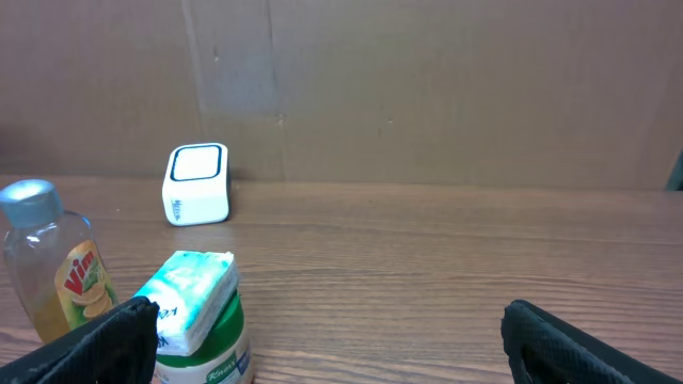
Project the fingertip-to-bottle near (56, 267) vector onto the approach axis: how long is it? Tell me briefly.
That'd be 133 mm.
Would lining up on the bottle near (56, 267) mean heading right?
Nope.
